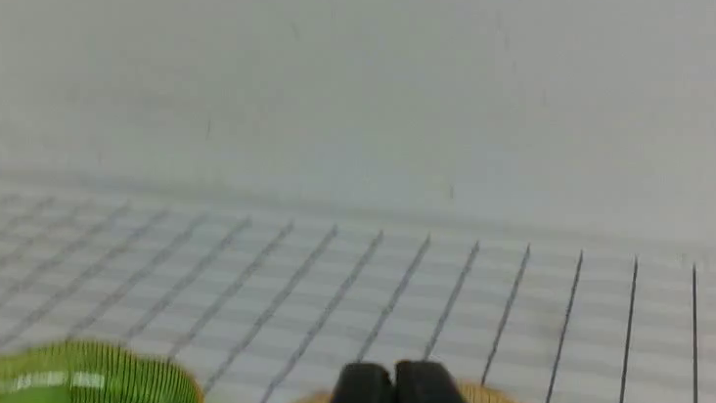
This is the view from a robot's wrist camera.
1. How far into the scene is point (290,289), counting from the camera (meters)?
~0.783 meters
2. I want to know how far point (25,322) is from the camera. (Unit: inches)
~29.7 inches
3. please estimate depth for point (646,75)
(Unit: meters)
~0.753 meters
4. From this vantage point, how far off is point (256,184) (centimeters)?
~92.8 centimeters
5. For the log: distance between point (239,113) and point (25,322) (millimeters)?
~287 millimeters
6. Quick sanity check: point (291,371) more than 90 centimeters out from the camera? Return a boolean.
false
